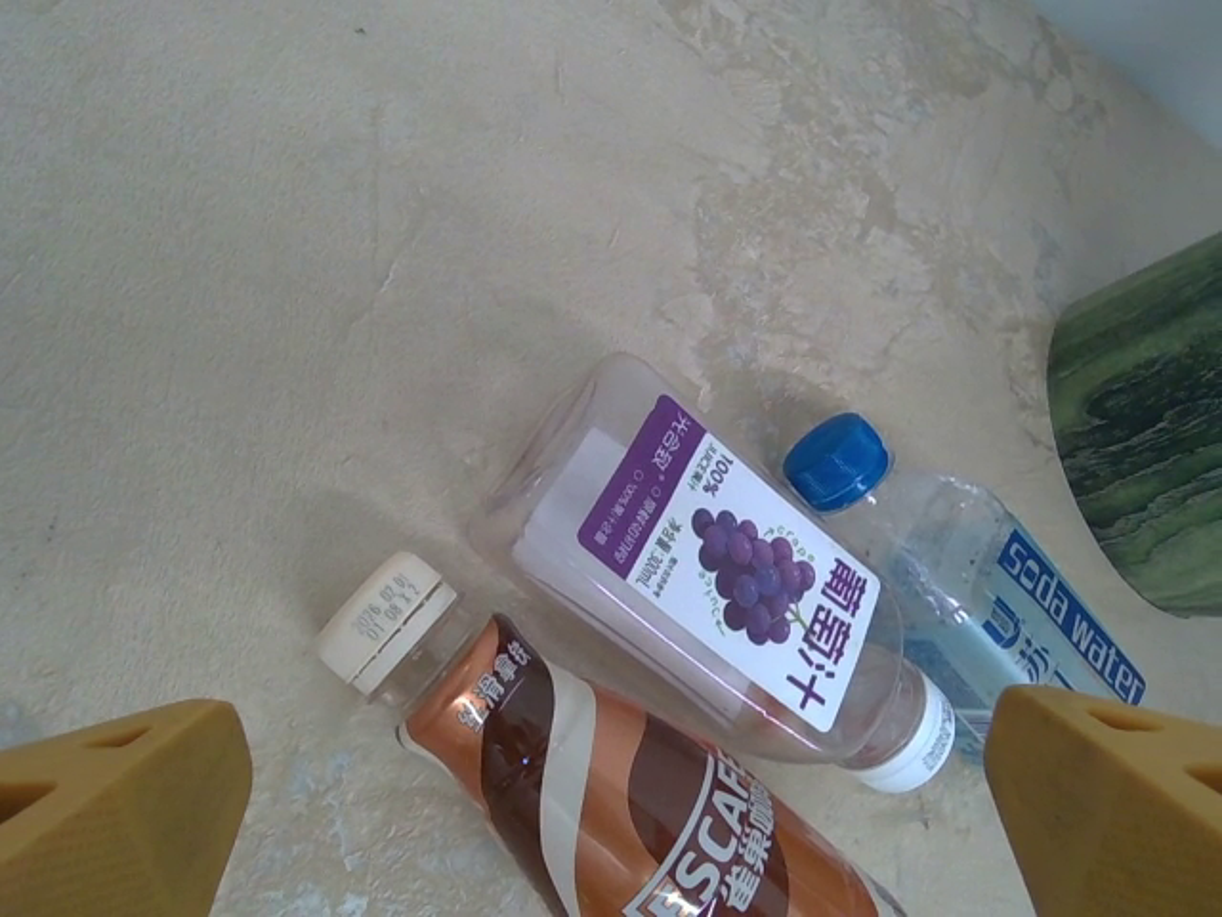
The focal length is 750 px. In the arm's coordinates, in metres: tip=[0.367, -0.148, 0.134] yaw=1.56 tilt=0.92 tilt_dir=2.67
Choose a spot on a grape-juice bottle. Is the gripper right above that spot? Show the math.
Grape-juice bottle: at (726, 574)
Where the gripper would land: (410, 720)
Gap right in the picture ~ 0.081 m
Gap up in the picture ~ 0.039 m
Picture right, in the arm's axes = (cos(yaw), sin(yaw)) = (cos(1.56), sin(1.56)) = (0.011, 1.000)
Picture up, in the arm's axes = (-sin(yaw), cos(yaw)) = (-1.000, 0.011)
Move = gap right * picture right + gap up * picture up = 0.081 * (0.011, 1.000) + 0.039 * (-1.000, 0.011) = (-0.038, 0.081) m
New position = tip + move = (0.367, -0.148) + (-0.038, 0.081) = (0.329, -0.067) m
Distance to move = sqrt((-0.038)**2 + 0.081**2) = 0.089 m
Lined up (within 0.02 m)? 0.089 >= 0.02, so no
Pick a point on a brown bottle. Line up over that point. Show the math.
Brown bottle: at (611, 784)
Where the gripper would land: (410, 720)
Gap right in the picture ~ 0.041 m
Gap up in the picture ~ -0.013 m
Picture right, in the arm's axes = (cos(yaw), sin(yaw)) = (cos(1.56), sin(1.56)) = (0.011, 1.000)
Picture up, in the arm's axes = (-sin(yaw), cos(yaw)) = (-1.000, 0.011)
Move = gap right * picture right + gap up * picture up = 0.041 * (0.011, 1.000) + (-0.013) * (-1.000, 0.011) = (0.013, 0.041) m
New position = tip + move = (0.367, -0.148) + (0.013, 0.041) = (0.380, -0.107) m
Distance to move = sqrt(0.013**2 + 0.041**2) = 0.043 m
Lined up before moving (within 0.02 m)? 0.043 >= 0.02, so no
